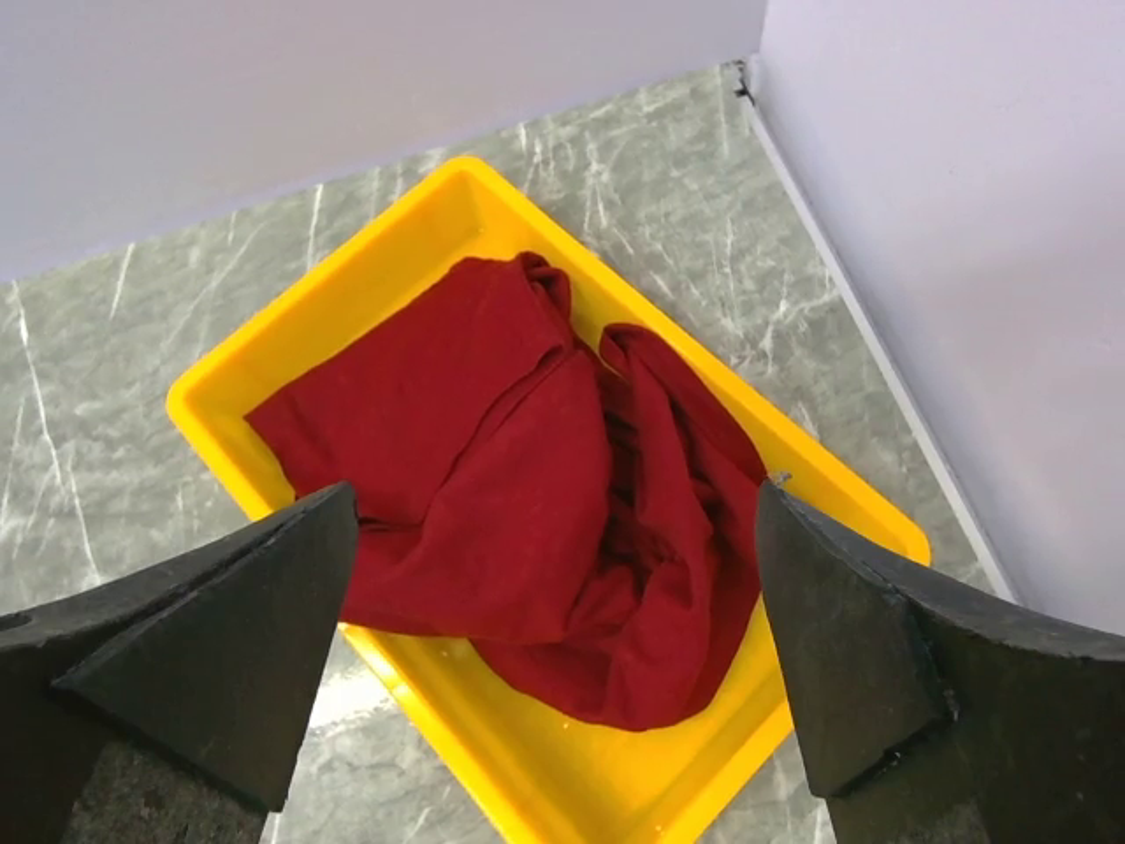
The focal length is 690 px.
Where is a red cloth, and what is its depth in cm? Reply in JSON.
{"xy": [556, 500], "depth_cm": 35.2}
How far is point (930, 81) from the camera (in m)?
0.37
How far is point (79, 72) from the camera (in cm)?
40.8
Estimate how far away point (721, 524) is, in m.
0.37
